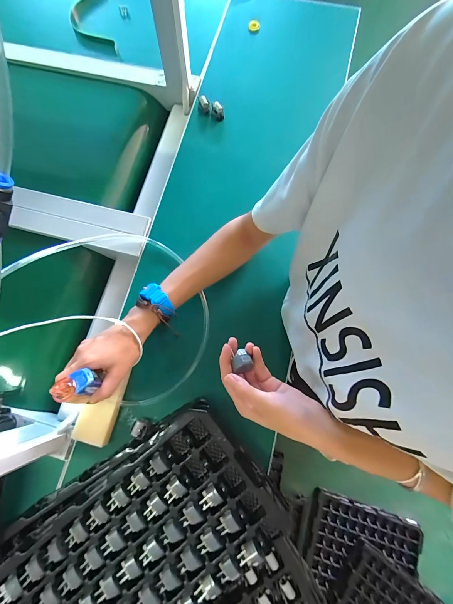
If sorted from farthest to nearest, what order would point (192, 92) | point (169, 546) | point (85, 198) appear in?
point (85, 198) → point (192, 92) → point (169, 546)

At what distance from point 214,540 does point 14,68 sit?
970mm

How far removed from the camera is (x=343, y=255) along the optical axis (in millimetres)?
279

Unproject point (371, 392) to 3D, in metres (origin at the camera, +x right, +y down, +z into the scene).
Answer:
(0.130, 0.081, 0.264)

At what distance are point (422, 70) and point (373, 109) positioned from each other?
3.3cm

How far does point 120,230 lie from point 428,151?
45.6 centimetres

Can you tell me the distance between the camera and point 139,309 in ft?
1.337

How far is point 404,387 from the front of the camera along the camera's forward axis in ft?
0.772

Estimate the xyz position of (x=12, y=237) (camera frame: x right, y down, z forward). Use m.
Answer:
(-0.405, -0.122, 0.511)

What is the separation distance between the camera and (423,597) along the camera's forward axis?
0.981 m

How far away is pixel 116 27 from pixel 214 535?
101.8cm

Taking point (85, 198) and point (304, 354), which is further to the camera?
point (85, 198)

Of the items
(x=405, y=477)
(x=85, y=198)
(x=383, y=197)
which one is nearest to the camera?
(x=383, y=197)

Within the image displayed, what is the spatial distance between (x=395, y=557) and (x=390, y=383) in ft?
3.946

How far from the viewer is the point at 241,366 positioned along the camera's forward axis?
12.89 inches

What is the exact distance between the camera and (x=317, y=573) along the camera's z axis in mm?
1017

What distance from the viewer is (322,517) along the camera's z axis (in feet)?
3.438

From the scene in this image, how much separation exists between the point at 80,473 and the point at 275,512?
0.288 meters

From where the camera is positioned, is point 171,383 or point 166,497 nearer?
point 166,497

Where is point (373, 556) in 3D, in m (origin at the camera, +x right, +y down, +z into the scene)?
(0.497, 0.869, 1.012)

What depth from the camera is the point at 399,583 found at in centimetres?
99.0

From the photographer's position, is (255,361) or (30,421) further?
(30,421)

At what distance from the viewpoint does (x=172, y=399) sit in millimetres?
443
